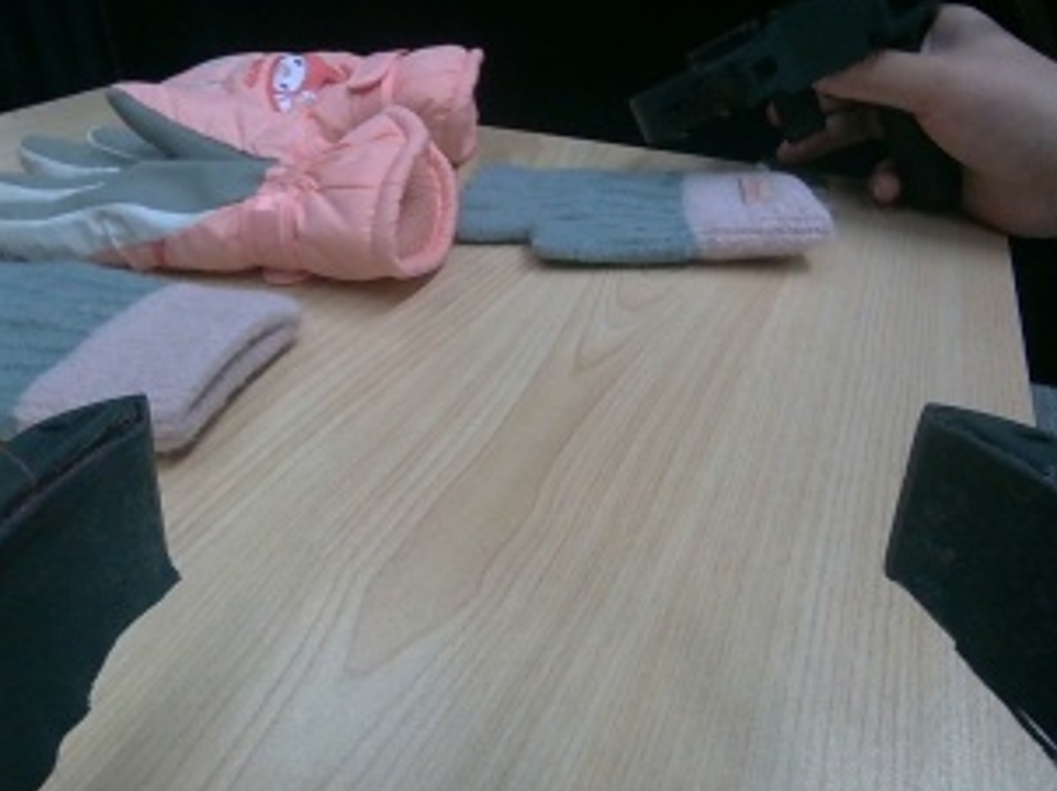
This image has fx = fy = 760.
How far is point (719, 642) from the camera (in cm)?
16.0
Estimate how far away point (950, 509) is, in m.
0.082
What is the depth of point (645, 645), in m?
0.159
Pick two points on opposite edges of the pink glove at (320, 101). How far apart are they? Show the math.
True span: about 15.9 cm
Edge pixels: (137, 98), (473, 105)
Span in the image = sqrt((473 - 137)^2 + (105 - 98)^2) = 336 px
